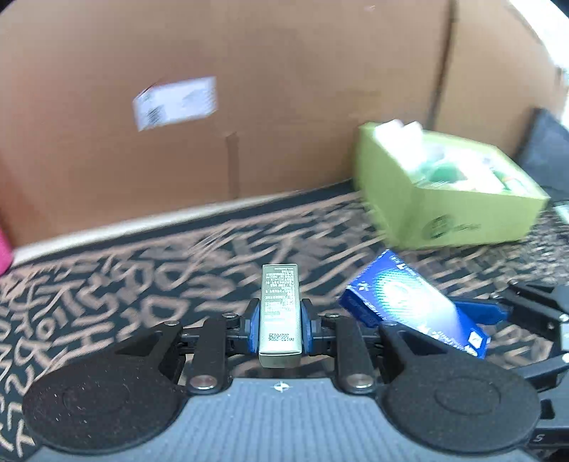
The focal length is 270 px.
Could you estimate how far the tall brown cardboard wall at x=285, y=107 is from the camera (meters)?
0.282 m
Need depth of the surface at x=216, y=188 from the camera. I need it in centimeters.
31.8 cm
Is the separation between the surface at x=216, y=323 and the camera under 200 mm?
yes
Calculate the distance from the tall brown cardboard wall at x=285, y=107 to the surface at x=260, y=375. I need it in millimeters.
275 mm
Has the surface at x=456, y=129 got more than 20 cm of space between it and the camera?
yes
